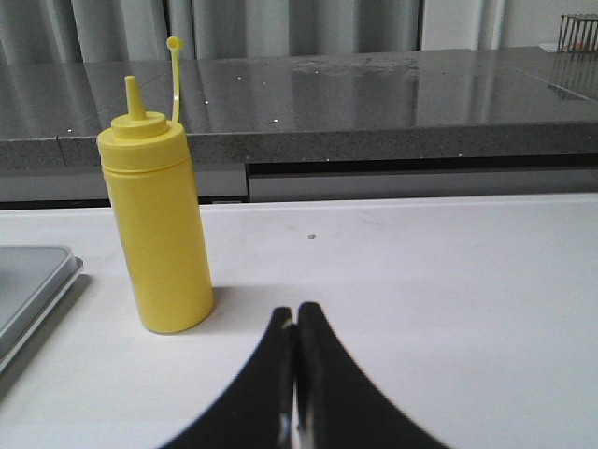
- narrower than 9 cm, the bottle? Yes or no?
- yes
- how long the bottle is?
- 20.0 cm end to end.
